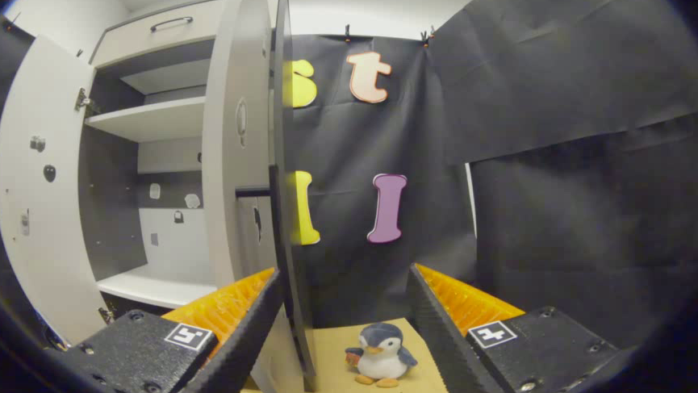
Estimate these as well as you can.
- Need depth of the spot at (368, 14) from the camera.
- Approximately 1.131 metres.
- Need depth of the spot at (204, 244) from the camera.
- Approximately 0.662 metres.
- Need depth of the spot at (466, 278) from the camera.
- Approximately 0.988 metres.
